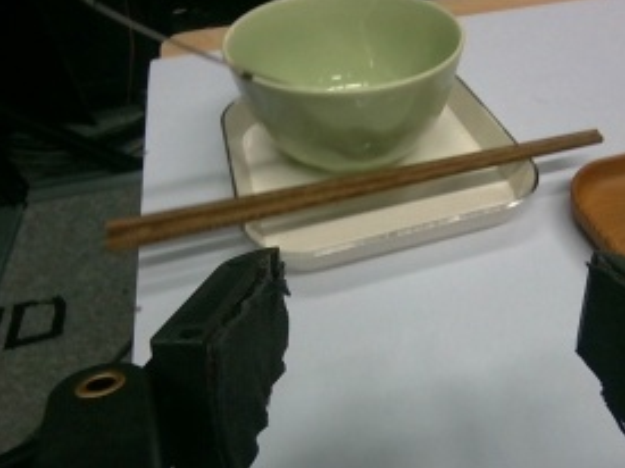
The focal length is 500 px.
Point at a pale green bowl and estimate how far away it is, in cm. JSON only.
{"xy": [344, 60], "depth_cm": 30.4}
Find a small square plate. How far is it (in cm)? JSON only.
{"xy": [480, 187], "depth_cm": 26.8}
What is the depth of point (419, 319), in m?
0.21
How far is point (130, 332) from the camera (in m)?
0.96
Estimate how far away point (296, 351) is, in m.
0.20
